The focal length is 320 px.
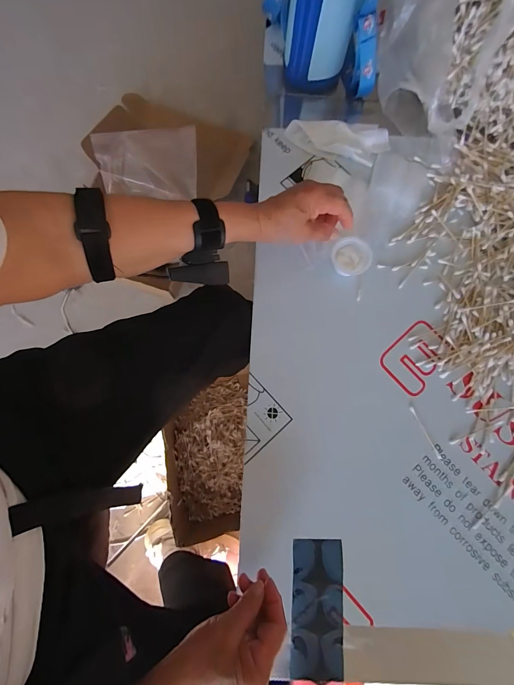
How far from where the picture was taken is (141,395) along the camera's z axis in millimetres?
421

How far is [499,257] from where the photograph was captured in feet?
1.49

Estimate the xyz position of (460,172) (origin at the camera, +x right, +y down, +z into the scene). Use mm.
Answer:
(301, -252, 476)

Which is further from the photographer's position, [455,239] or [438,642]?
[455,239]

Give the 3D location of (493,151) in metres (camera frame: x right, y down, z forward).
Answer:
(0.354, -0.286, 0.482)

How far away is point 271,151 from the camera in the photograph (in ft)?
1.63

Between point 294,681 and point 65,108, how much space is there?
2.40m

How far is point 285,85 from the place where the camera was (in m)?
0.54

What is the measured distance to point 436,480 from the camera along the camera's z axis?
0.41 m

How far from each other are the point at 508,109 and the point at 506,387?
1.241ft

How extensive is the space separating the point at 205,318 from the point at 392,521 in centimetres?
35.2

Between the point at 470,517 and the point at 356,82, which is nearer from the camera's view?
the point at 470,517

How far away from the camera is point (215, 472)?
0.75 metres

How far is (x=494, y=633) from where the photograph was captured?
367 mm

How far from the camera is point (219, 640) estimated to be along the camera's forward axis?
29.2 cm

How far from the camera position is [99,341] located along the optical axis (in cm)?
41.3

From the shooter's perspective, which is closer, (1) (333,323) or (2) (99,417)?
(2) (99,417)

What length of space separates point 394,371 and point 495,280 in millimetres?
199

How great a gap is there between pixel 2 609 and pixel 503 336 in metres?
0.55

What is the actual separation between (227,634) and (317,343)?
32.6cm

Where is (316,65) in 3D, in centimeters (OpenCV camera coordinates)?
(8.8, -41.0, 47.7)
